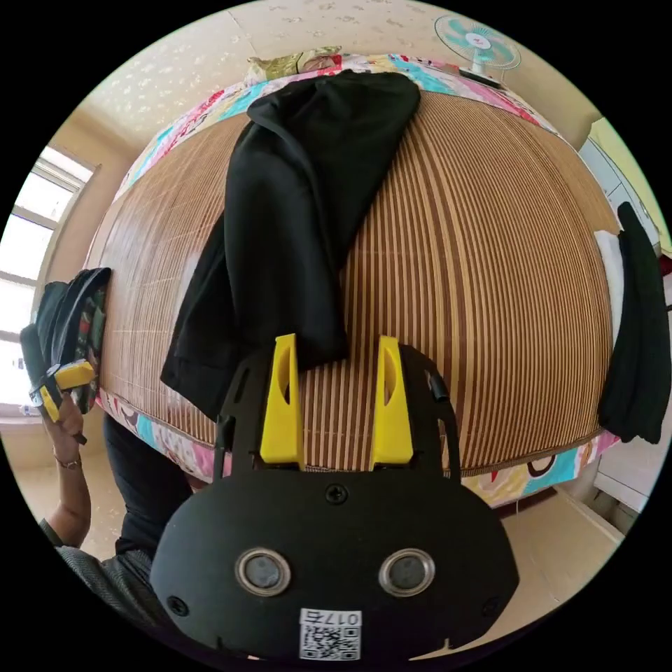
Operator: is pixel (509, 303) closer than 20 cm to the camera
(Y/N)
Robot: Y
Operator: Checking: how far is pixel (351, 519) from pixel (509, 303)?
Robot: Roughly 18.7 cm in a straight line.
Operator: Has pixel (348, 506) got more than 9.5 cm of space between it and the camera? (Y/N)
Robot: N
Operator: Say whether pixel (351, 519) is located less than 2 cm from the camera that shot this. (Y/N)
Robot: N
